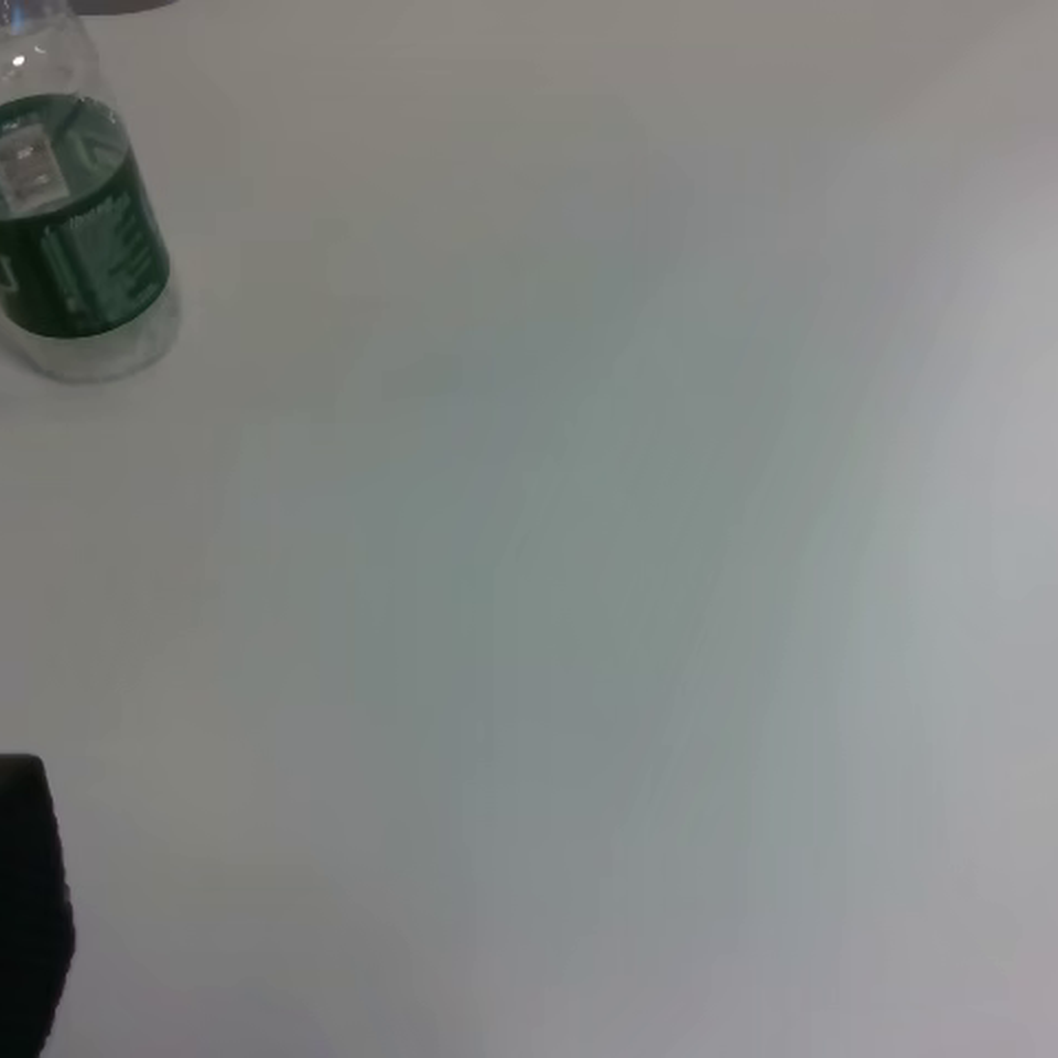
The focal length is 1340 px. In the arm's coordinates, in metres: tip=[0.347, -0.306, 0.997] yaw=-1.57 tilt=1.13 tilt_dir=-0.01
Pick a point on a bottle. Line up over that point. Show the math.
Bottle: pixel (23, 133)
Going straight down, the gripper lands: below the picture
Error right in the picture ≈ -0.148 m
Error up in the picture ≈ 0.269 m
Picture right, in the arm's axes = (cos(yaw), sin(yaw)) = (cos(-1.57), sin(-1.57)) = (0.001, -1.000)
Picture up, in the arm's axes = (-sin(yaw), cos(yaw)) = (1.000, 0.001)
Move = error right × picture right + error up × picture up = -0.148 × (0.001, -1.000) + 0.269 × (1.000, 0.001) = (0.269, 0.148) m
New position = tip + move = (0.347, -0.306) + (0.269, 0.148) = (0.616, -0.158) m
Distance to move = √(0.269² + 0.148²) = 0.307 m
Lined up already (within 0.02 m)? 0.307 ≥ 0.02, so no
